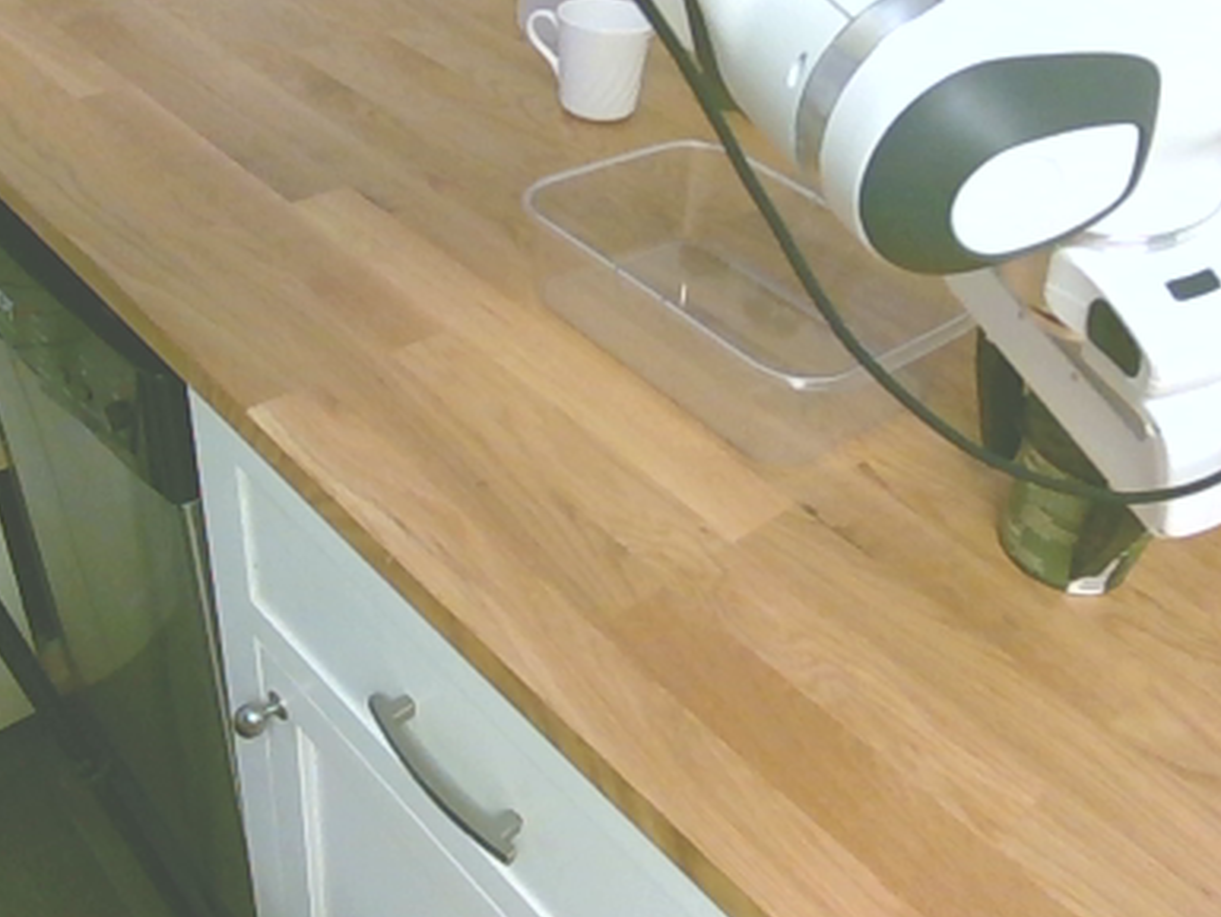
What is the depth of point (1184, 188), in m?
0.460
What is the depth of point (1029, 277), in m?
0.513
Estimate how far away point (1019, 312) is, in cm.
58.3
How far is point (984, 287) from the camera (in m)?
0.611
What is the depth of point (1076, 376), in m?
0.548
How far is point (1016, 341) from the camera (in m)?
0.594
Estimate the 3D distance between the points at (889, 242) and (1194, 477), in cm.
16.7
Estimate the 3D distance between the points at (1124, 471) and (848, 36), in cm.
23.2
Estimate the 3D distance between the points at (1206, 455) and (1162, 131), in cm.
13.4
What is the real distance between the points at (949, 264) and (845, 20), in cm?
9.3
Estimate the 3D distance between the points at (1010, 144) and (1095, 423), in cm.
19.3
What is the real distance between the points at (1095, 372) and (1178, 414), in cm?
6.5
